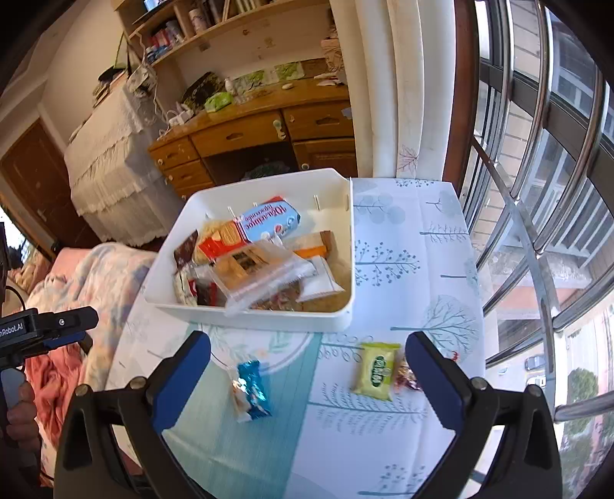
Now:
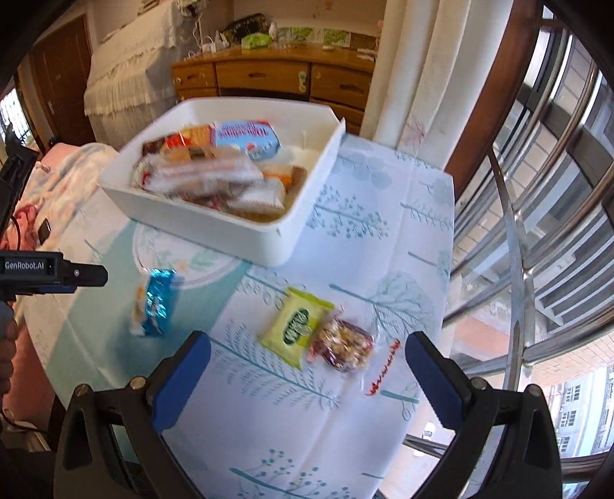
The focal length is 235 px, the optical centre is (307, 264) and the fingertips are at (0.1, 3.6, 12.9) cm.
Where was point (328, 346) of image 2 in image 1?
[407, 377]
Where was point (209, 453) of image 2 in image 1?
[337, 487]
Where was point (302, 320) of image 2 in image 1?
[381, 365]
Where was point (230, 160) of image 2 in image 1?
[283, 263]
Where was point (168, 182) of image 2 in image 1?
[240, 302]
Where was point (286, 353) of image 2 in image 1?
[377, 393]
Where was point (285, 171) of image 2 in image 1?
[316, 241]
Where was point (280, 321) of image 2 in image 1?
[365, 371]
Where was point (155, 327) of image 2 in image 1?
[261, 411]
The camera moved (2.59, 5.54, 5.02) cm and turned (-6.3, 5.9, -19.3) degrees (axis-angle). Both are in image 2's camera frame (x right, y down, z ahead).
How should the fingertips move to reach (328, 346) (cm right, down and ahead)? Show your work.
Match in image 1: (407, 377)
Lens distortion: too large to triangulate
Depth ≈ 19.4 cm
Right of the camera ≈ 1.8 cm
Down from the camera ≈ 7.1 cm
Offset = (right, down, depth) - fingertips = (1.8, 7.1, 19.4) - (0.1, 3.6, 12.9) = (1.7, 3.5, 6.5) cm
If I closed now, would that point be between the fingertips? no
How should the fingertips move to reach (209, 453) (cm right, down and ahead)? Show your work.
Match in image 1: (337, 487)
Lens distortion: too large to triangulate
Depth ≈ 15.9 cm
Right of the camera ≈ -9.6 cm
Down from the camera ≈ 18.6 cm
Offset = (right, down, depth) - fingertips = (-9.6, 18.6, 15.9) - (0.1, 3.6, 12.9) = (-9.7, 15.0, 3.0) cm
If I closed now, would that point be between the fingertips? no
